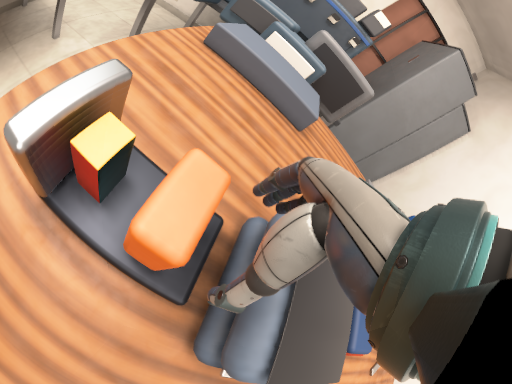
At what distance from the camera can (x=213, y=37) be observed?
1.525 feet

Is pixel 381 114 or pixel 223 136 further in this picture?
pixel 381 114

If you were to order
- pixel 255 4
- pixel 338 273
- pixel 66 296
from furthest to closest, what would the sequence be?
pixel 255 4, pixel 66 296, pixel 338 273

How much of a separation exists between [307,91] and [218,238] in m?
0.605

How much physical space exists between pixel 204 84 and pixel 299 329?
0.501 m

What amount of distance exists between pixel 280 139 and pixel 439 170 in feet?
5.640

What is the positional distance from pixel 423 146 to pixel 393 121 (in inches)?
17.39

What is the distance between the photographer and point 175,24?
1.701m

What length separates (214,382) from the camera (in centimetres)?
18.0

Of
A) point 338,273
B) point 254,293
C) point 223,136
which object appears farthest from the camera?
point 223,136

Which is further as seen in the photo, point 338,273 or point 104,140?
point 104,140

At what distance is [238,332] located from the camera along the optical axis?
0.542 feet

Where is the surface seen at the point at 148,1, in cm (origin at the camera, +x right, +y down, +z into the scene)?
(-86.7, -153.7, 87.5)

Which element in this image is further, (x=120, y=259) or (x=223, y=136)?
(x=223, y=136)

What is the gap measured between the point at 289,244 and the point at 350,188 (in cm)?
3.6

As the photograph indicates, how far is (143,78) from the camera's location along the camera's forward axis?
299 millimetres

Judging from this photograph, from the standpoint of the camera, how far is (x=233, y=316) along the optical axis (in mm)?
203

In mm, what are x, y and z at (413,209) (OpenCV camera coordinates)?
(1321, 147, 1279)

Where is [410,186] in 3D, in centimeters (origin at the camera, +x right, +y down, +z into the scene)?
(142.3, -5.1, 142.6)

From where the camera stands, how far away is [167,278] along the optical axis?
192 millimetres

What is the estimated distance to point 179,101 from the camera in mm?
342

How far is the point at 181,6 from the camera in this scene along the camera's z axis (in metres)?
1.706

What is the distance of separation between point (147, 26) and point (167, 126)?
2.245 meters
